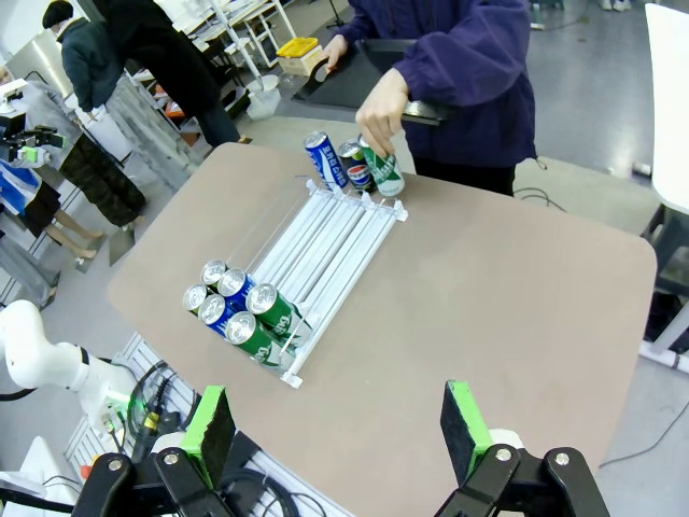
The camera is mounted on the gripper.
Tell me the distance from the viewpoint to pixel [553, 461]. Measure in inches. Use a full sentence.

The camera sees pixel [553, 461] at a depth of 3.9 inches.

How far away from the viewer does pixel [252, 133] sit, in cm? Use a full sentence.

The estimated depth of pixel [252, 133] from the camera is 288.4 centimeters.

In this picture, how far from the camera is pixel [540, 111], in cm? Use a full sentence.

Seen from the camera, pixel [540, 111] lies at a depth of 198.8 centimeters.

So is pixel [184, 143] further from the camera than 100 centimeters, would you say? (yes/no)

Yes.

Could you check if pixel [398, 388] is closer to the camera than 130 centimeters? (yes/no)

Yes.

